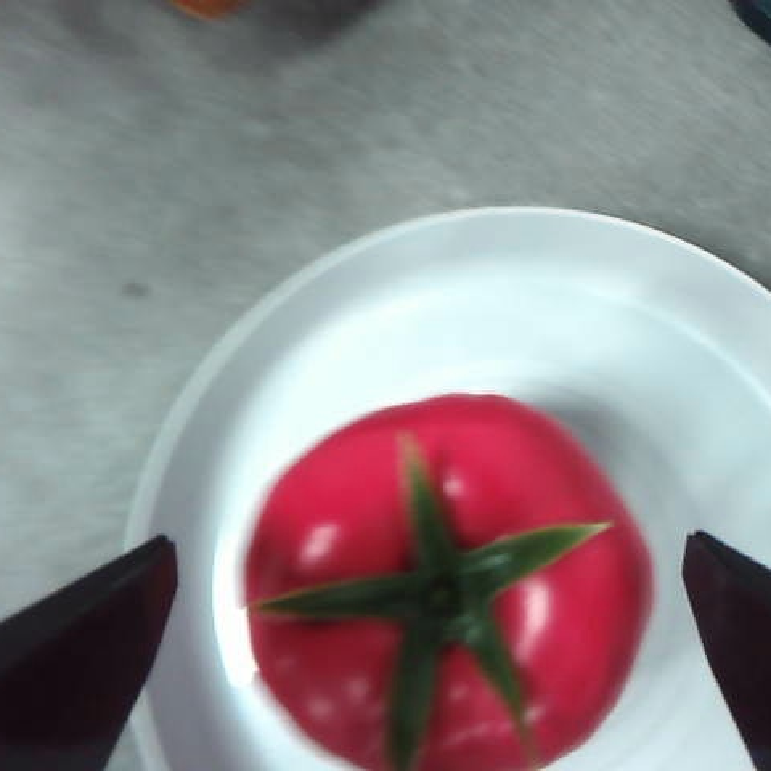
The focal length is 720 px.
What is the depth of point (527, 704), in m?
0.115
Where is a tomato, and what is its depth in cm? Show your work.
Pixel: (408, 662)
Edge pixels: (246, 583), (649, 583)
Apparent span = 649 − 246 = 403 px
True span ≈ 7.1 cm
Depth = focal length × true span ÷ apparent span = 720 × 7.1 ÷ 403 = 12.7 cm
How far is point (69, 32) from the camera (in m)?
0.253
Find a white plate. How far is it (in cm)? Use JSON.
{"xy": [730, 426], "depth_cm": 17.6}
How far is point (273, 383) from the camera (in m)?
0.201
